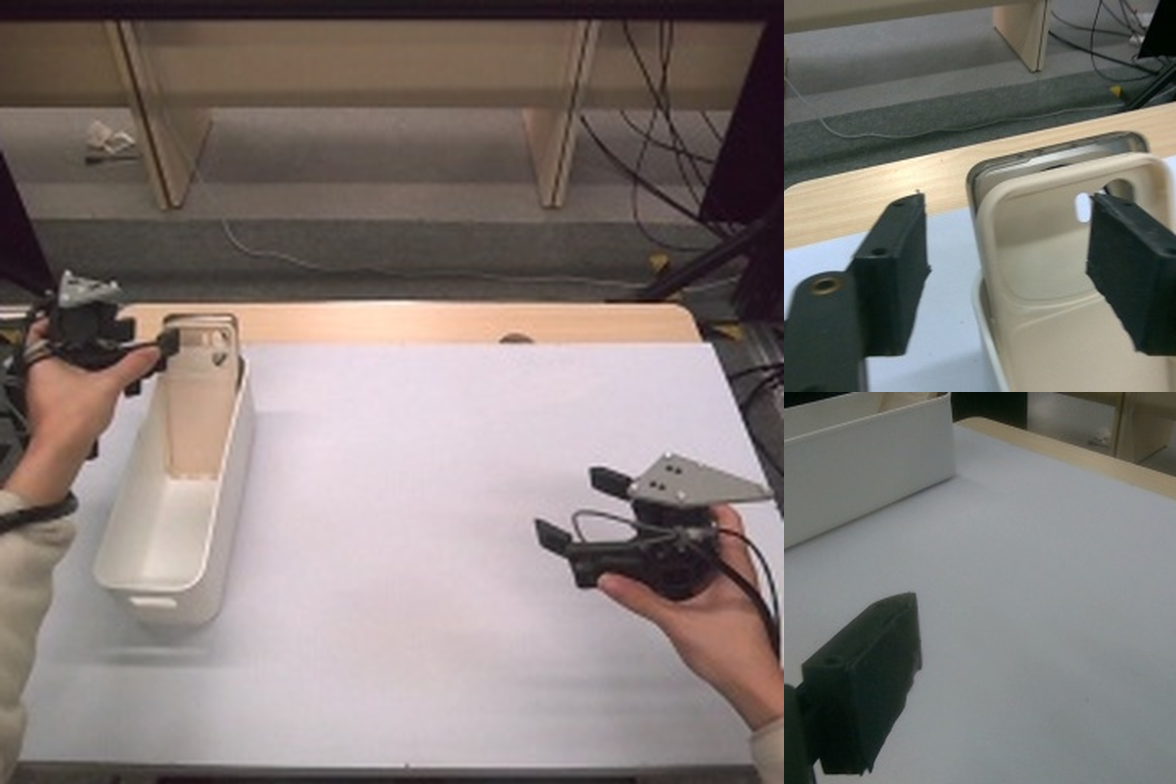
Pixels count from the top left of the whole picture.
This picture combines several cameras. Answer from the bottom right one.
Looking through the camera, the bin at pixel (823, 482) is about 34.9 cm away.
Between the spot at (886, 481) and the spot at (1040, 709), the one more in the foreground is the spot at (1040, 709).
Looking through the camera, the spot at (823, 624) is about 28.6 cm away.
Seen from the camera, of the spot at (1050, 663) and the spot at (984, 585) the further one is the spot at (984, 585).
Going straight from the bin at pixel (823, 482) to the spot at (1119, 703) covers 31.7 cm.
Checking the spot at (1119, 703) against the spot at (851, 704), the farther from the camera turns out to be the spot at (1119, 703).
